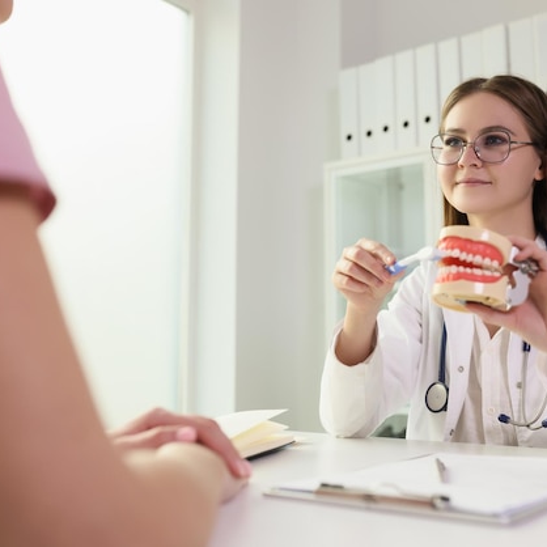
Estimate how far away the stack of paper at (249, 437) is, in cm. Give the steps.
Edge pixels: (222, 430), (286, 410)
Actual size ~ 11.5 cm
Size in the image = sqrt((286 - 222)**2 + (430 - 410)**2) = 67 px
Focal length ~ 680 px
Distance from the camera = focal length * actual size / size in the image = 680 * 11.5 / 67 = 116.7 cm
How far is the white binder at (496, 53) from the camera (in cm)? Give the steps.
Edge pixels: (493, 26), (495, 75)
Actual size ~ 18.6 cm
Size in the image = sqrt((495 - 493)**2 + (75 - 26)**2) = 49 px
Distance from the camera = focal length * actual size / size in the image = 680 * 18.6 / 49 = 258.1 cm
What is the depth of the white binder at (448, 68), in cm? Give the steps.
Edge pixels: (439, 42), (442, 109)
Actual size ~ 26.5 cm
Size in the image = sqrt((442 - 439)**2 + (109 - 42)**2) = 67 px
Distance from the camera = focal length * actual size / size in the image = 680 * 26.5 / 67 = 269.0 cm
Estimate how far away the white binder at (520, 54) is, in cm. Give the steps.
Edge pixels: (525, 17), (527, 80)
Actual size ~ 23.1 cm
Size in the image = sqrt((527 - 525)**2 + (80 - 17)**2) = 63 px
Distance from the camera = focal length * actual size / size in the image = 680 * 23.1 / 63 = 249.3 cm
